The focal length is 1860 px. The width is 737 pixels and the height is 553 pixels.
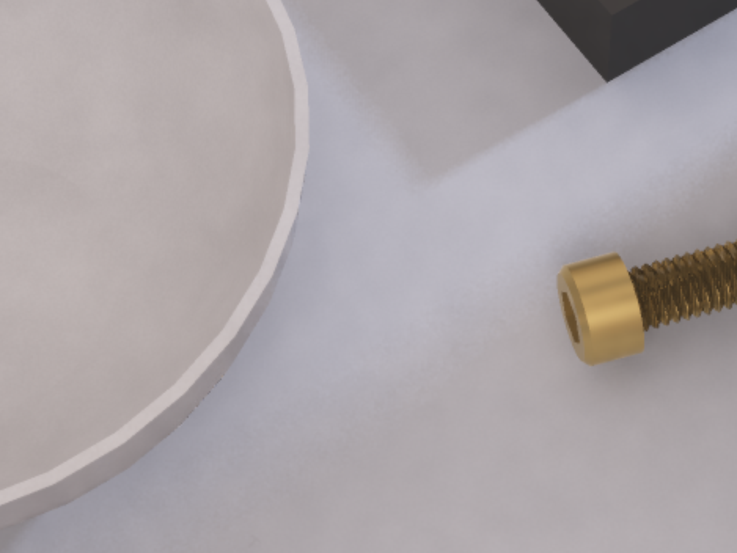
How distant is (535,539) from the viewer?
427mm

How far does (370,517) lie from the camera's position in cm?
43.3

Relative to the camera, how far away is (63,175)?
1.570 feet

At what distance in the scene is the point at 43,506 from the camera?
0.38 meters

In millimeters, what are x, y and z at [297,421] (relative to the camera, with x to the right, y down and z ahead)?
(-17, 35, 446)

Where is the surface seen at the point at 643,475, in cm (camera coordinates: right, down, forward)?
(6.4, 4.6, 43.3)

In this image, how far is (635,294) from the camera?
0.43 m

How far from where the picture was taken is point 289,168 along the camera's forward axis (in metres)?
0.42

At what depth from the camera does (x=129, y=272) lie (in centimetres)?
46.3

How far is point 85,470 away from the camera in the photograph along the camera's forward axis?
1.219 feet
